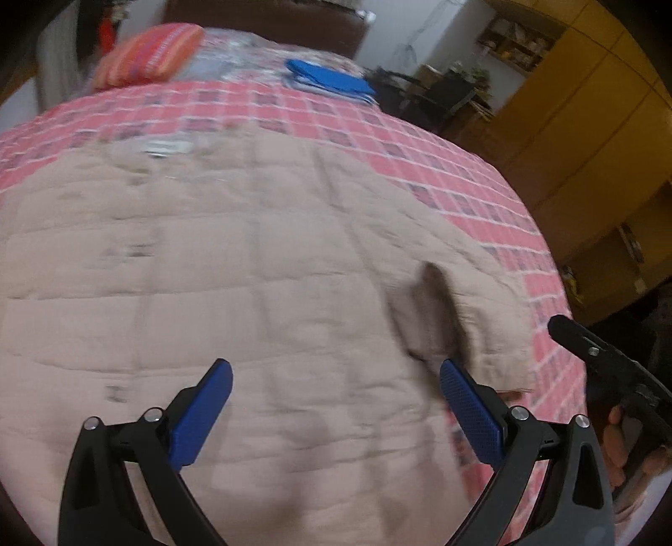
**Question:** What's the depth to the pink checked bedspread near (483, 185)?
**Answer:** 44.8 cm

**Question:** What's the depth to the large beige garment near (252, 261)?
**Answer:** 18.1 cm

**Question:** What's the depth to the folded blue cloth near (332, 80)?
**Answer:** 103.5 cm

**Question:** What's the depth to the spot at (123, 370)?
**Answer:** 11.5 cm

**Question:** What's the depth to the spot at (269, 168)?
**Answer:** 22.2 cm

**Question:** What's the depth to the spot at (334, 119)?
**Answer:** 34.3 cm

